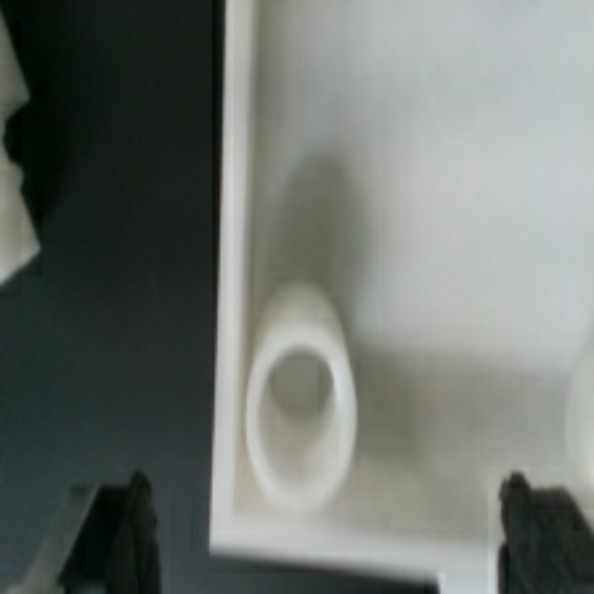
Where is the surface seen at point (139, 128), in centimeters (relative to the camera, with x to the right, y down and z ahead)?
(-5.4, -3.1, 14.1)

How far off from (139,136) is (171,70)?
0.02 m

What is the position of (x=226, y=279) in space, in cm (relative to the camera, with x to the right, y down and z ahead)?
(-2.4, -0.2, 13.5)

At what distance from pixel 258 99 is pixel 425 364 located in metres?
0.08

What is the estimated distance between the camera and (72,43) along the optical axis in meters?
0.14

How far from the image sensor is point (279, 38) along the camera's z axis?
0.14 m

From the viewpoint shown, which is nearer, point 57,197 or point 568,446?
point 57,197

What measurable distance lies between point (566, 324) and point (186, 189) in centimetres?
14.1

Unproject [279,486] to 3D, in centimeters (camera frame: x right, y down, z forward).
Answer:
(-0.7, 3.6, 13.8)

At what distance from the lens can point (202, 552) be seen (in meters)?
0.17

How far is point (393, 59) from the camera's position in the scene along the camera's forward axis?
0.14m

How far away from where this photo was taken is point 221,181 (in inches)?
5.67

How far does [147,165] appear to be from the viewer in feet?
0.47

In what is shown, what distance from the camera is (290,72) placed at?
140 millimetres

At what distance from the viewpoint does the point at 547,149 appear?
146 mm

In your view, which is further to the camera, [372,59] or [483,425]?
[483,425]

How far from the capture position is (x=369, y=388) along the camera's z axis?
0.515 feet

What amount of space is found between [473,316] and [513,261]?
18 mm

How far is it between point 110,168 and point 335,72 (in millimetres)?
78

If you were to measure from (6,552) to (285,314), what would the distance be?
4.86 inches
